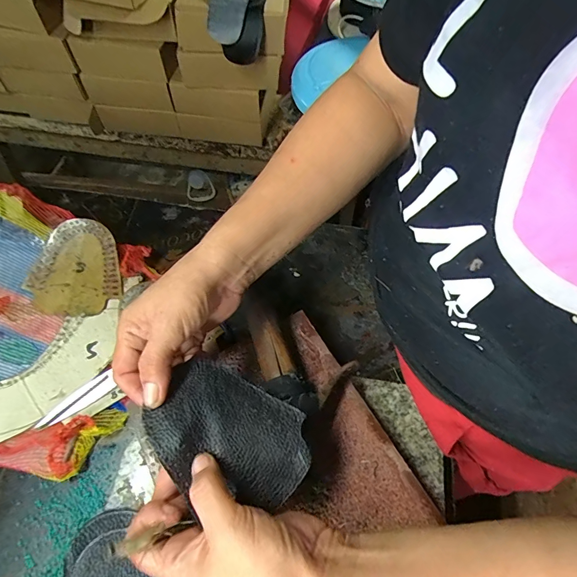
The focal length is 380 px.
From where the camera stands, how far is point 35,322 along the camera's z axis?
0.377 meters

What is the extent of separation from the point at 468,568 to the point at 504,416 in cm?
9.6

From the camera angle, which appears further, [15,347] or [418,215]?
[15,347]

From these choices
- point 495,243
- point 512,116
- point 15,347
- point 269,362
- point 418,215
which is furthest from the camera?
point 15,347

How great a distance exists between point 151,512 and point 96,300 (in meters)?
0.232

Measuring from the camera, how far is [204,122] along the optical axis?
90.8 centimetres

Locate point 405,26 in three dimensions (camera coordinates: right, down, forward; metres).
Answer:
(0.080, -0.180, 0.264)

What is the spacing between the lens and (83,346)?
37.6 centimetres

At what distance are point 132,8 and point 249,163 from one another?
401 mm

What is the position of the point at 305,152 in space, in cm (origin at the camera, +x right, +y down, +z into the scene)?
(1.4, -10.9, 30.8)

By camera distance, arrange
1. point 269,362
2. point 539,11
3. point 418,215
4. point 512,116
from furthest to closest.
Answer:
point 269,362 → point 418,215 → point 512,116 → point 539,11

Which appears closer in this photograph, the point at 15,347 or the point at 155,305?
the point at 155,305

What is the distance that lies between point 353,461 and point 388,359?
0.389ft

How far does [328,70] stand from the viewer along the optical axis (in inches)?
29.42

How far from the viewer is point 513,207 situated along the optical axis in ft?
0.647

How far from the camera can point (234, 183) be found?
1140mm

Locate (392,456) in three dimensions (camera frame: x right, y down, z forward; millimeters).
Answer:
(84, 136, 311)

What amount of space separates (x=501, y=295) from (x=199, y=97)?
827 millimetres

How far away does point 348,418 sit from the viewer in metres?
0.326

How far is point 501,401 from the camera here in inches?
10.06

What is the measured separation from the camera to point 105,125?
0.995 meters

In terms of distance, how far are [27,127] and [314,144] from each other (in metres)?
1.144

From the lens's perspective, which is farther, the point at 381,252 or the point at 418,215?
the point at 381,252
